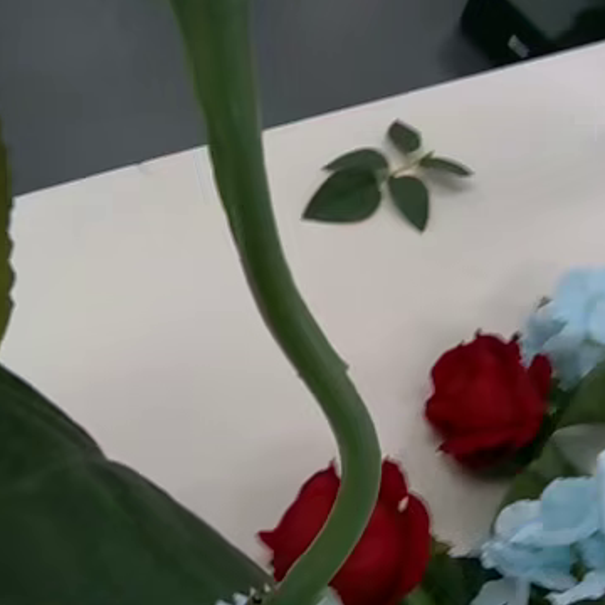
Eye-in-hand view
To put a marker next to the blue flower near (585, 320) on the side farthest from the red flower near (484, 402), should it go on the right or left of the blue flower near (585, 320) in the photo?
right
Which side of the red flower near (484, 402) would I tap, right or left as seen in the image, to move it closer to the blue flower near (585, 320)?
left
